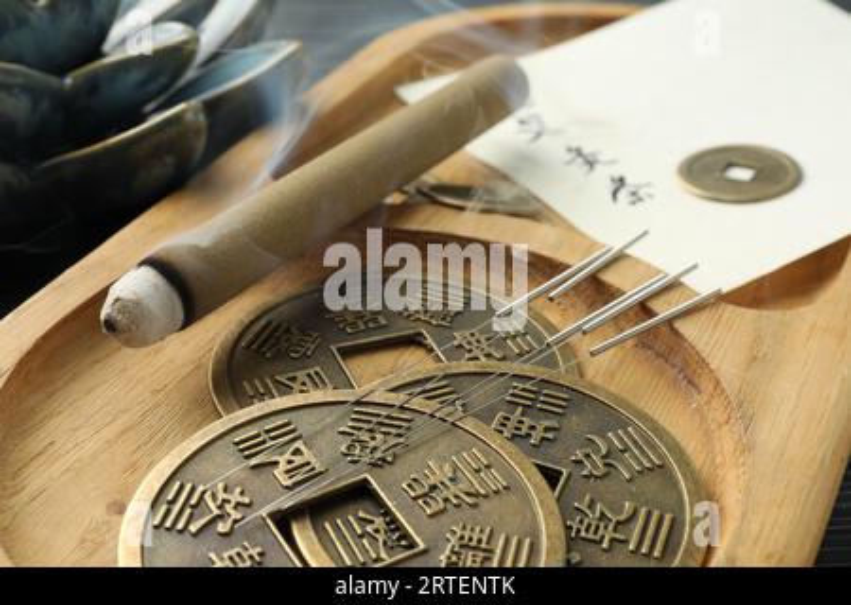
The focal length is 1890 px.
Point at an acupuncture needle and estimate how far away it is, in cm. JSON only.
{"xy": [485, 405], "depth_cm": 20.7}
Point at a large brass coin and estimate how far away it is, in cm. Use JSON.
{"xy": [350, 490], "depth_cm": 19.6}
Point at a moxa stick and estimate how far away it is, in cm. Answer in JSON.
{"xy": [305, 205], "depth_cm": 22.9}
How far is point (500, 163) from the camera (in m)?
0.266
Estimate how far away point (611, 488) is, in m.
0.197
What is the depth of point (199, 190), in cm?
25.1
